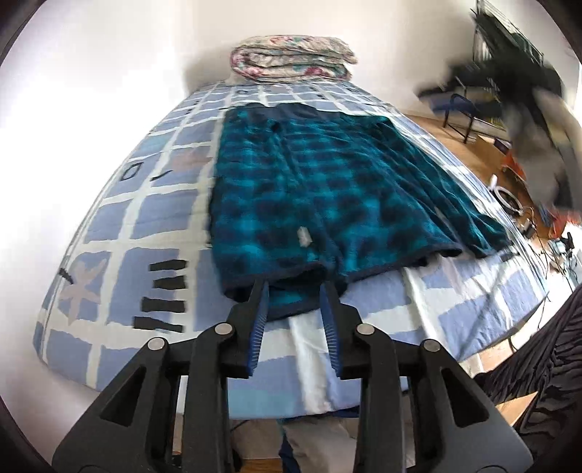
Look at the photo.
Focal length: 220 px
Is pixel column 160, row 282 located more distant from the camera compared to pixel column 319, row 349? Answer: Yes.
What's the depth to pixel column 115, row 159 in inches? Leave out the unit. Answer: 19.3
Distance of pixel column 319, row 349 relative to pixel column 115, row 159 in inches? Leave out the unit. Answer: 27.9
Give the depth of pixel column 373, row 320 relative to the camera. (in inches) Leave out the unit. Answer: 9.0
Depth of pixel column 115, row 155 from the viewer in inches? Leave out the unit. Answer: 19.2
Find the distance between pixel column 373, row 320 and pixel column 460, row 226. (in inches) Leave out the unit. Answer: 9.3
